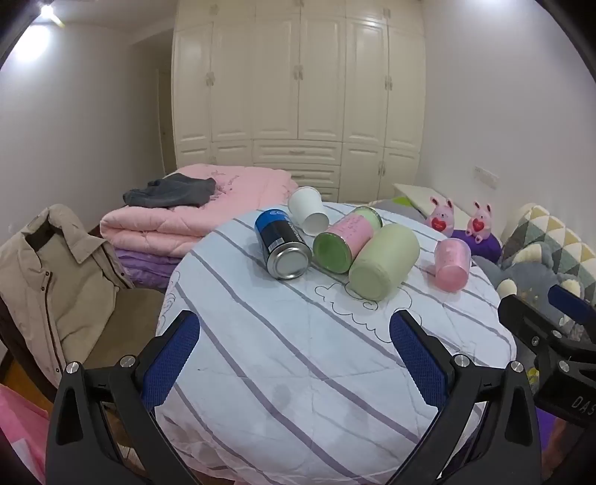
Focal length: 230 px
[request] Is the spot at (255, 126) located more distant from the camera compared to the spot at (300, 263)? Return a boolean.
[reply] True
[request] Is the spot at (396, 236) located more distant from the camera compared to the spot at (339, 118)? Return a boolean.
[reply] False
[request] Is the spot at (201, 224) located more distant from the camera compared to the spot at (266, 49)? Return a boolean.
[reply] False
